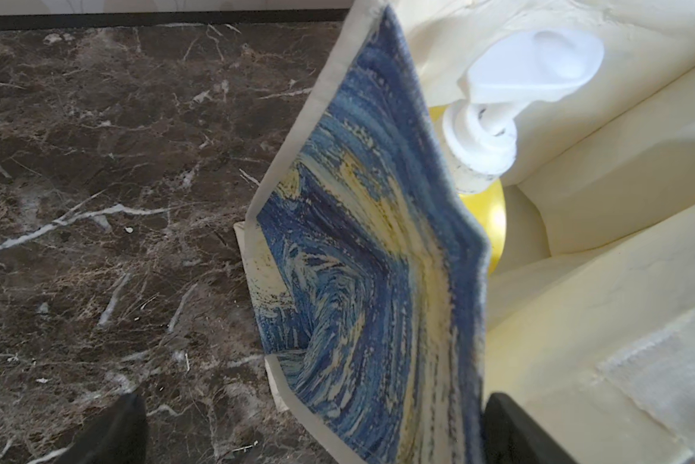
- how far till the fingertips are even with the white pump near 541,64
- It's 6.4 centimeters.
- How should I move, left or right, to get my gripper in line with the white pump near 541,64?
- right
